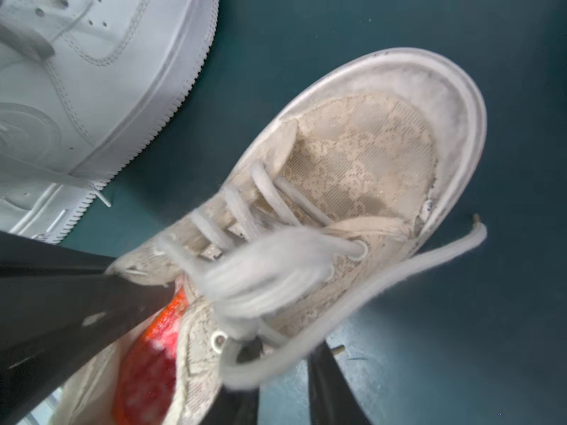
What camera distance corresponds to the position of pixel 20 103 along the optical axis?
12.5 cm

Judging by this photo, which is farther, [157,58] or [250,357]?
[157,58]

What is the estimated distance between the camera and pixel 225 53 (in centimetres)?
17.6

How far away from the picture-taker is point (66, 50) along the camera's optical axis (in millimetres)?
126

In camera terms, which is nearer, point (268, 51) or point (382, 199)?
point (382, 199)

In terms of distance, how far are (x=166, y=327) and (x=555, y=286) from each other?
7.87 inches

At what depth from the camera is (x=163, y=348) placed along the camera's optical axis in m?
0.115

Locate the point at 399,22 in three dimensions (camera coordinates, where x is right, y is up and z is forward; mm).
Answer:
(72, 110, 150)

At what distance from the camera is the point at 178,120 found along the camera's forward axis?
18.3 centimetres

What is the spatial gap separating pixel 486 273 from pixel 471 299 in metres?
0.016

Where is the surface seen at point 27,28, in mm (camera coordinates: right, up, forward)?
(-133, 89, 117)

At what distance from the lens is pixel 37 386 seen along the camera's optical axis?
2.99 inches

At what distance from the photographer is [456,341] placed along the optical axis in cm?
13.9

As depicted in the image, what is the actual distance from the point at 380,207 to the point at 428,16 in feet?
0.394

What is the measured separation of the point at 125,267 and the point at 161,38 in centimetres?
13.1

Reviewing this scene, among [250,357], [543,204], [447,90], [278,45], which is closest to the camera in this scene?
[250,357]

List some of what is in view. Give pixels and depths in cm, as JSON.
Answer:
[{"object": "insole", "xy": [148, 372], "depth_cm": 11.4}]

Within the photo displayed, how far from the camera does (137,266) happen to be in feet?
0.305
